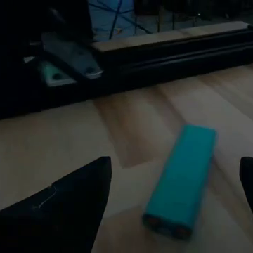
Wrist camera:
- the cyan block at pixel x=181, y=179 camera depth: 12.5 cm
- the cyan block at pixel x=181, y=179 width, estimated: 2.4 cm
